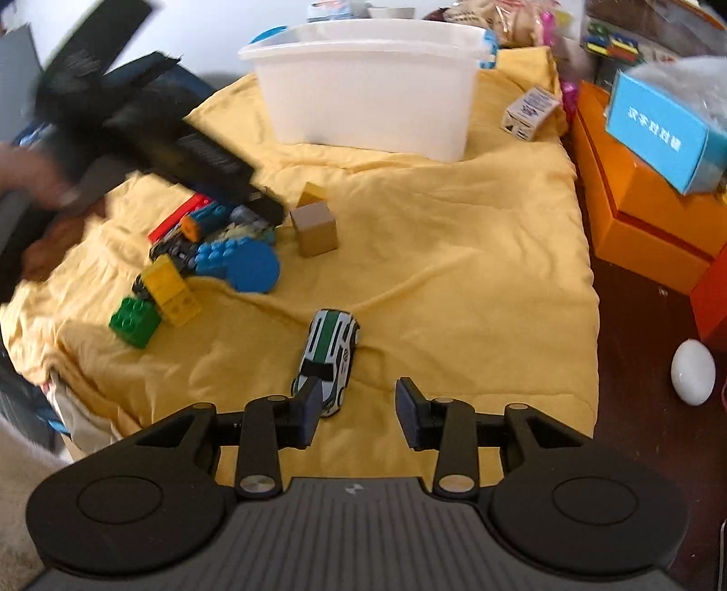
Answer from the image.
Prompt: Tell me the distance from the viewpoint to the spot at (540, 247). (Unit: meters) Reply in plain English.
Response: The depth is 0.242 meters.

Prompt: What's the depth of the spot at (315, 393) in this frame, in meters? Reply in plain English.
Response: The depth is 0.115 meters.

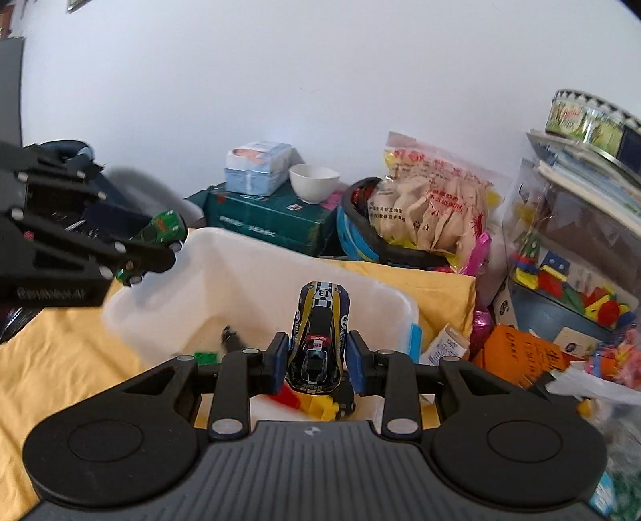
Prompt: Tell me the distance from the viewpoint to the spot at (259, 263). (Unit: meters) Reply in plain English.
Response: The depth is 0.340 meters.

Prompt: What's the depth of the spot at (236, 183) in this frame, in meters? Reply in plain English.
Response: The depth is 0.572 meters.

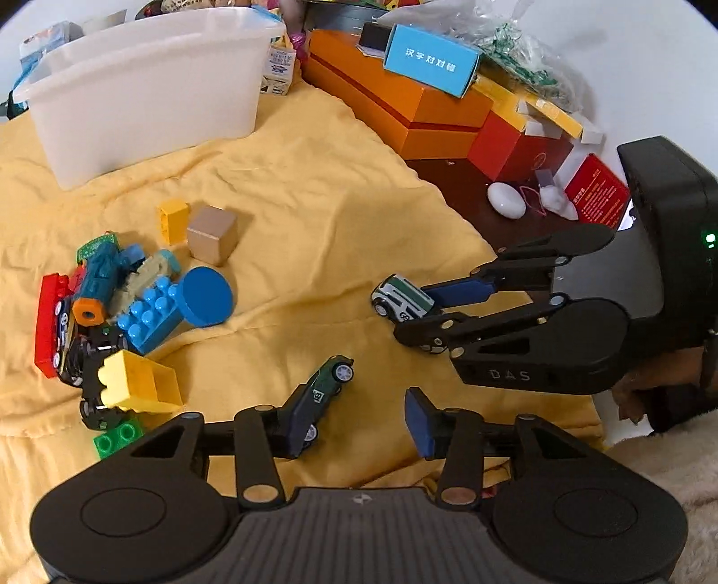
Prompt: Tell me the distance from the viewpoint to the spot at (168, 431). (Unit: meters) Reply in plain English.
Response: The depth is 0.077 meters.

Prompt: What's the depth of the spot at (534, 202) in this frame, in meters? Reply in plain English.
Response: The depth is 0.405 meters.

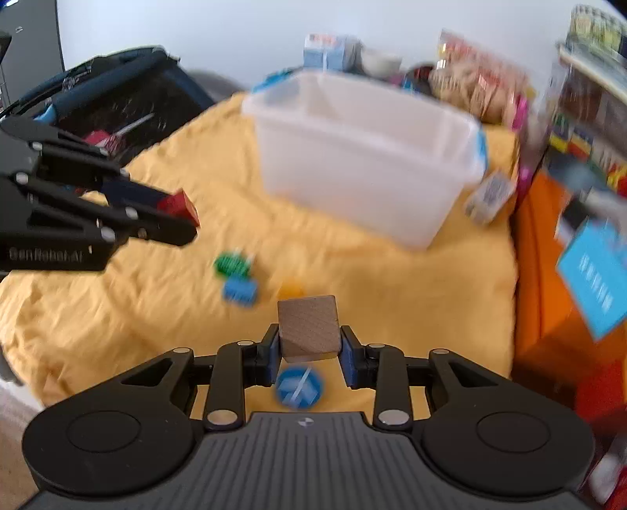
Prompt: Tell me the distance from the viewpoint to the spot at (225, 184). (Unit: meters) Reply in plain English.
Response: The depth is 0.389 meters.

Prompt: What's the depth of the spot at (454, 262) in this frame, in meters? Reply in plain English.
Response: The depth is 0.329 meters.

